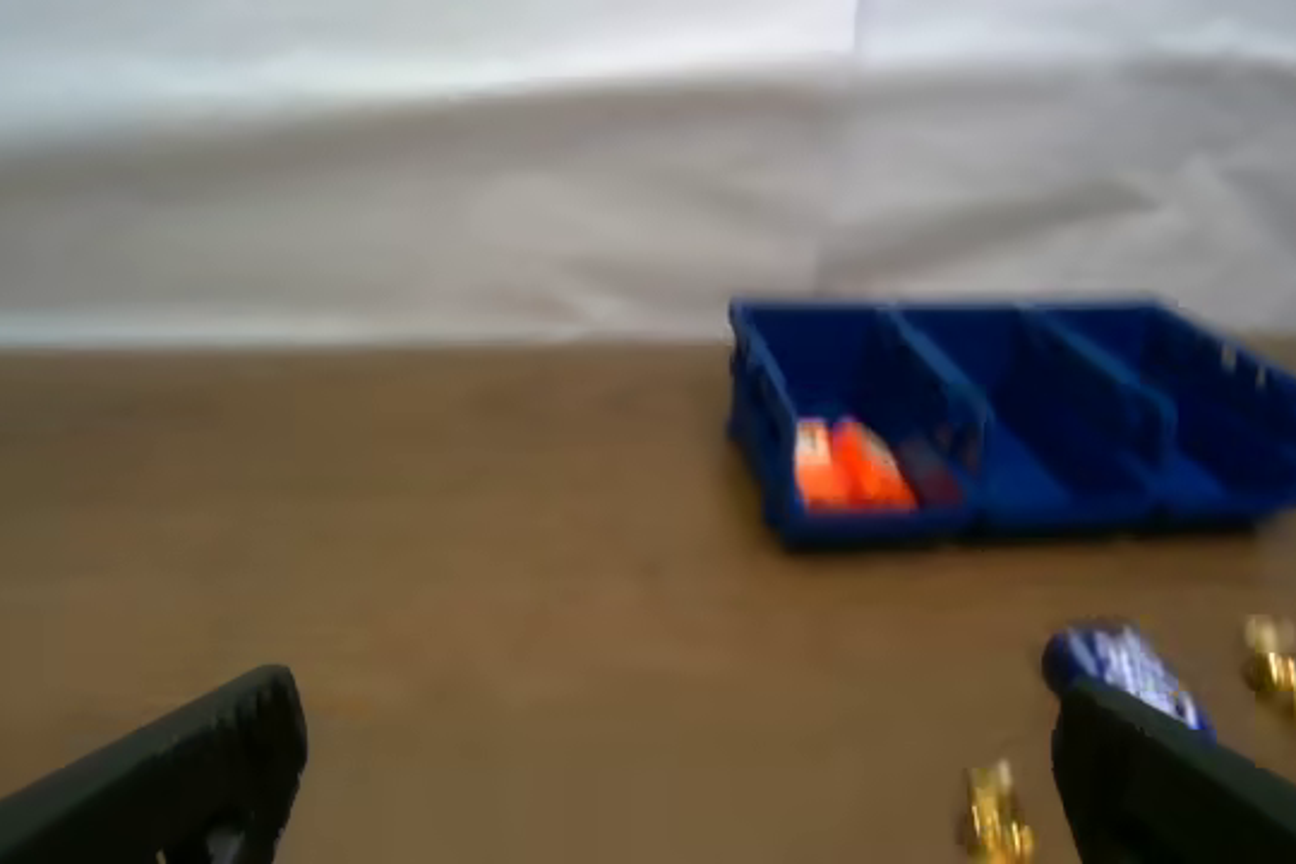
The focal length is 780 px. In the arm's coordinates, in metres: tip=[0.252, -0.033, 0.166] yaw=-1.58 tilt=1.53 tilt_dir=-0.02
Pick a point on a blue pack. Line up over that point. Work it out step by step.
Blue pack: at (1102, 651)
Where the gripper would land: below the image
Offset right in the image ≈ 0.179 m
Offset up in the image ≈ 0.179 m
Image right, in the arm's axes = (cos(yaw), sin(yaw)) = (cos(-1.58), sin(-1.58)) = (-0.009, -1.000)
Image up, in the arm's axes = (-sin(yaw), cos(yaw)) = (1.000, -0.009)
Move = offset right × image right + offset up × image up = 0.179 × (-0.009, -1.000) + 0.179 × (1.000, -0.009) = (0.177, -0.181) m
Goal = tip + move = (0.252, -0.033) + (0.177, -0.181) = (0.429, -0.214) m
Distance to move = √(0.177² + (-0.181)²) = 0.253 m
Lined up before the move (within 0.02 m)? 0.253 ≥ 0.02, so no
